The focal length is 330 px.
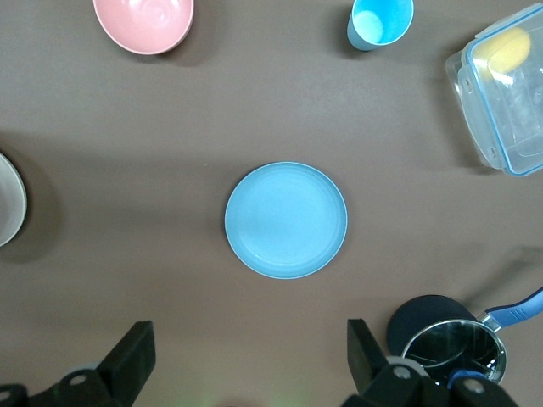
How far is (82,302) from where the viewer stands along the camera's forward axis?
1.964 ft

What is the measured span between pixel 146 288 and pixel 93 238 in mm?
127

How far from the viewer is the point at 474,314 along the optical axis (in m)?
0.592

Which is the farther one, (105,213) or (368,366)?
(105,213)

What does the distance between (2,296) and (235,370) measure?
45.0 cm

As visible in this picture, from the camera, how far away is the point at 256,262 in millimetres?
562

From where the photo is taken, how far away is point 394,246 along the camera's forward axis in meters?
0.567

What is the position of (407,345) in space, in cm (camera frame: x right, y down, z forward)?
(20.9, 22.0, 50.8)

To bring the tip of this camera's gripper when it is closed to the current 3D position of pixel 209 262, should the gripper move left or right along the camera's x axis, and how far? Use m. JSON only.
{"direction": "left", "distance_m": 0.103}

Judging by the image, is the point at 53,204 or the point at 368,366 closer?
the point at 368,366

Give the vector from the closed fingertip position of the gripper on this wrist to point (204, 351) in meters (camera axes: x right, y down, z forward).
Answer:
(-0.119, 0.217, 0.452)

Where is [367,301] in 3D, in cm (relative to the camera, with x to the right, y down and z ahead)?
(17.0, 17.4, 59.0)

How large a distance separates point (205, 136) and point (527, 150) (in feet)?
1.592

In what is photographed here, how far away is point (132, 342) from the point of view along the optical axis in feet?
0.418

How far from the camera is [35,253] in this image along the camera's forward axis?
1.902ft

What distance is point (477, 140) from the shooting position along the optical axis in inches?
19.59

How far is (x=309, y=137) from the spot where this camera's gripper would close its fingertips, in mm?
408

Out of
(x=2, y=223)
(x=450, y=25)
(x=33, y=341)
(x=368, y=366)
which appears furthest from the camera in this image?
(x=33, y=341)

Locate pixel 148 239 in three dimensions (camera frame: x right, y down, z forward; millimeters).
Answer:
(-219, 60, 571)

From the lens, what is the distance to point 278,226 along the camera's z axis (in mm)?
556

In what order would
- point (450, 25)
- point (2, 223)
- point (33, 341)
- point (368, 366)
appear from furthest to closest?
point (33, 341), point (2, 223), point (450, 25), point (368, 366)

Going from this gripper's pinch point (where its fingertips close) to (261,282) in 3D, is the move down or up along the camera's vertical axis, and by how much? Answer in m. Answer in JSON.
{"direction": "down", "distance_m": 0.079}

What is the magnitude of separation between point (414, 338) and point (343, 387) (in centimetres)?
20.9

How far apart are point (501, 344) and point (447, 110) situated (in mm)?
374

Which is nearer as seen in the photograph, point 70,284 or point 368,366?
point 368,366

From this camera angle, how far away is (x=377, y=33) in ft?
1.610

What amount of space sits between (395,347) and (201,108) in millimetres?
508
